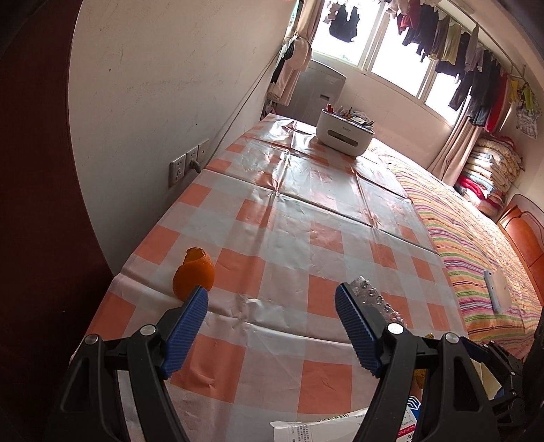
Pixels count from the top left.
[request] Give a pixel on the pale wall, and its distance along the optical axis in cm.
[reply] <166, 81>, 37.9 cm
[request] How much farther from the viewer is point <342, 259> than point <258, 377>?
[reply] I'd say 14.8 cm.
